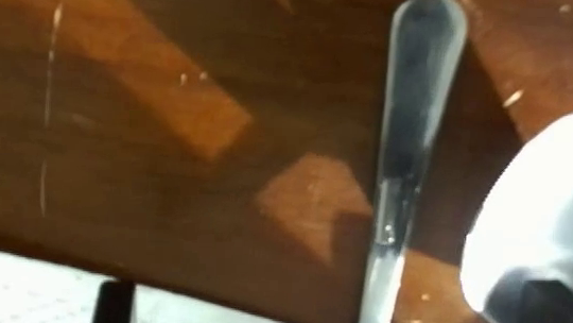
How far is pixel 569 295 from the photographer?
154 mm

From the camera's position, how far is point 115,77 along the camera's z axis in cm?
16.2

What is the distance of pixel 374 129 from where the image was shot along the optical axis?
16.5 centimetres

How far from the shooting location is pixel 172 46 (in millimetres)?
159

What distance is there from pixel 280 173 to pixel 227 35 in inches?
1.24

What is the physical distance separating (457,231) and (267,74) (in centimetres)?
5.3

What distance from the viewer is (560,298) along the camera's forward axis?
6.03 inches

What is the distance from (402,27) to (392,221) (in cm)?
4.2

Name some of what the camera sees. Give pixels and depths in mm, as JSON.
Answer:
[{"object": "larger spoon", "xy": [568, 204], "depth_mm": 155}, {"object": "small spoon", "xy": [392, 233], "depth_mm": 173}]

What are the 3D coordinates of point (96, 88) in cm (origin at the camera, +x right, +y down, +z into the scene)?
(-4.0, -1.5, 16.3)

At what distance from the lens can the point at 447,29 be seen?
15.7 centimetres

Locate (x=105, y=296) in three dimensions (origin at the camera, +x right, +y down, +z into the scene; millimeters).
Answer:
(-34, 25, 142)

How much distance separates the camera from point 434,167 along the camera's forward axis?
16.7cm

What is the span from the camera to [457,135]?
165 millimetres

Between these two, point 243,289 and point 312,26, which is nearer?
point 312,26
